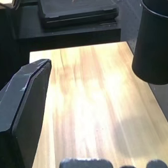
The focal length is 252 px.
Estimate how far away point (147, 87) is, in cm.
61.3
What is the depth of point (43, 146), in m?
0.471
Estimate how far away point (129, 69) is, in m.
0.668
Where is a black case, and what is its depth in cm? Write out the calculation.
Position in the image: (77, 9)
Opposite edges: (38, 13), (116, 5)
Size in pixels = √((116 − 38)² + (13 − 5)²) = 78 px
Actual size ≈ 33.8 cm
Distance = focal length × actual size / size in pixels = 252 × 33.8 / 78 = 109.2 cm
